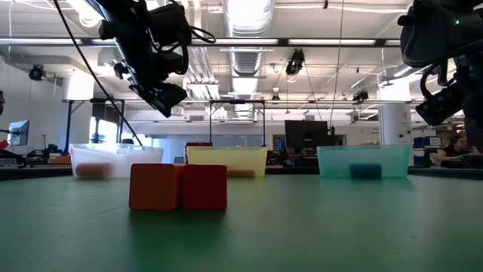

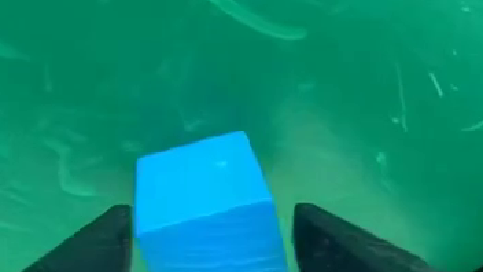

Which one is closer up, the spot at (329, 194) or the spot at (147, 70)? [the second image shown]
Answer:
The spot at (147, 70)
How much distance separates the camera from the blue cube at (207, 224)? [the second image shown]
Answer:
About 0.098 metres
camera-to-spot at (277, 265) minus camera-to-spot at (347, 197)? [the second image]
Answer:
About -0.029 metres
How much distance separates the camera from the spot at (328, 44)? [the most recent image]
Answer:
About 0.112 metres
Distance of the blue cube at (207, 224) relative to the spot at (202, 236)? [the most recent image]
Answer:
About 0.003 metres
